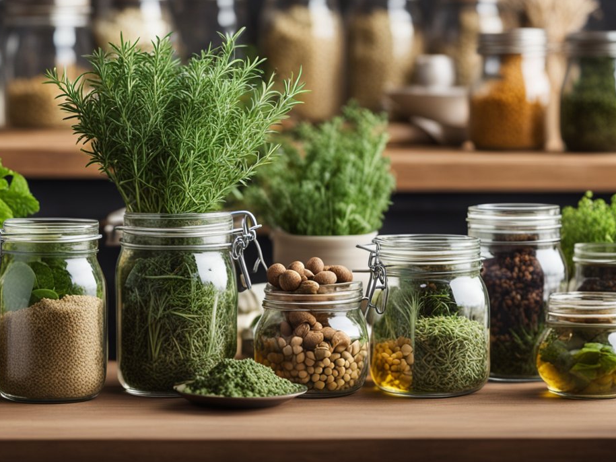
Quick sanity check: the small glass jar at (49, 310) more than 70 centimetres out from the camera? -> Yep.
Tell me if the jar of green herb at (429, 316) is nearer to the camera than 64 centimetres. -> Nope.
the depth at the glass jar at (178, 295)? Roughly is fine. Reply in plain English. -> The glass jar at (178, 295) sits 119 centimetres from the camera.
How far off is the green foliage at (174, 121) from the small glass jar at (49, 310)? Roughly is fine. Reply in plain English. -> The real-world distance between the small glass jar at (49, 310) and the green foliage at (174, 121) is approximately 17 centimetres.
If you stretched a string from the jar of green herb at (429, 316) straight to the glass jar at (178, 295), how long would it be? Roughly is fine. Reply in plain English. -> As the crow flies, the jar of green herb at (429, 316) to the glass jar at (178, 295) is 19 centimetres.
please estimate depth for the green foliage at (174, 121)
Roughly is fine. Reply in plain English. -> From where the picture was taken, the green foliage at (174, 121) is about 121 centimetres away.
